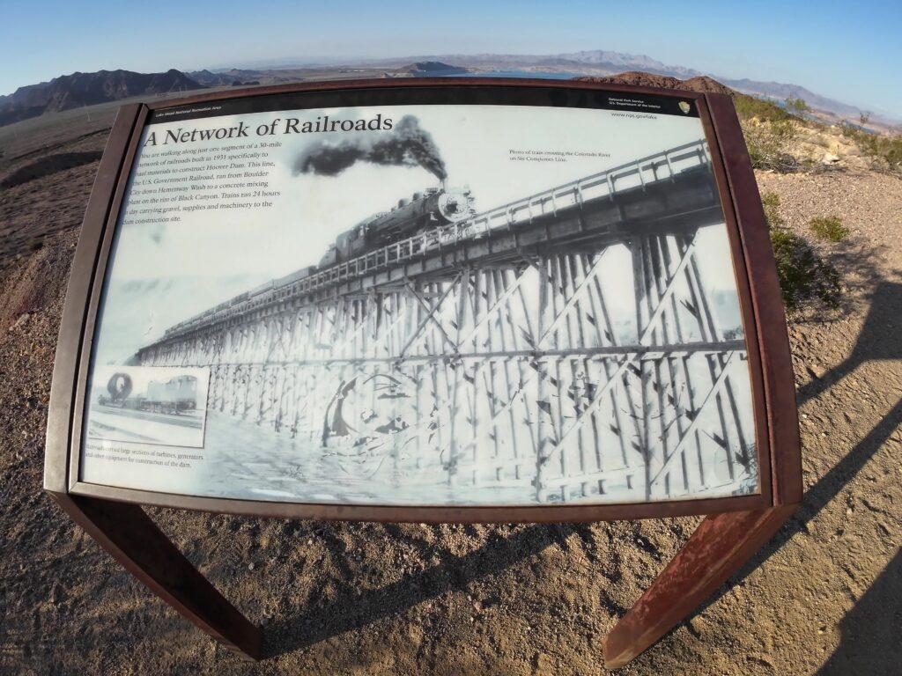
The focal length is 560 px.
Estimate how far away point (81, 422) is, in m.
0.762
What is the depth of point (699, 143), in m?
0.816
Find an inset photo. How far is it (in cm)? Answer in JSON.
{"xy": [149, 405], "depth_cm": 76.3}
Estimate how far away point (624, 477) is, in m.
0.709
